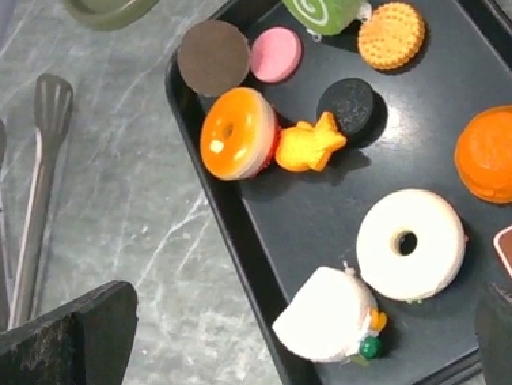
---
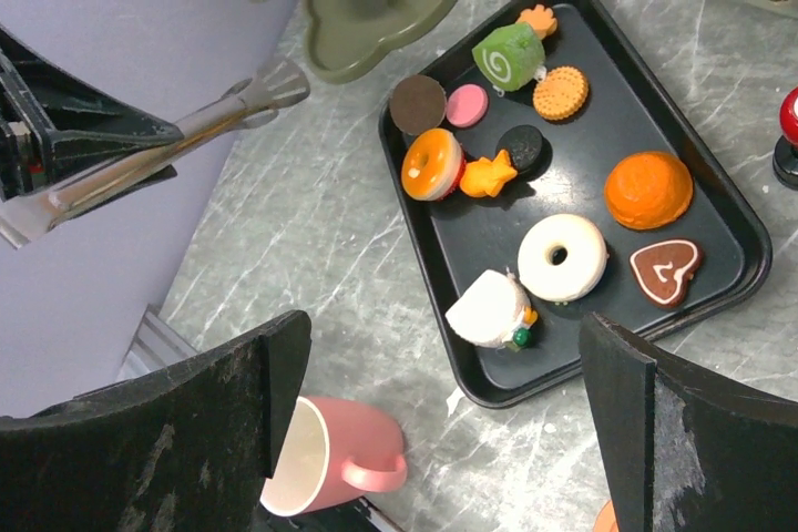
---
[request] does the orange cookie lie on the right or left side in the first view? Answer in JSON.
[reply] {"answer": "right"}
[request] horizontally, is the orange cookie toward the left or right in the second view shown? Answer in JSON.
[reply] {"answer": "right"}
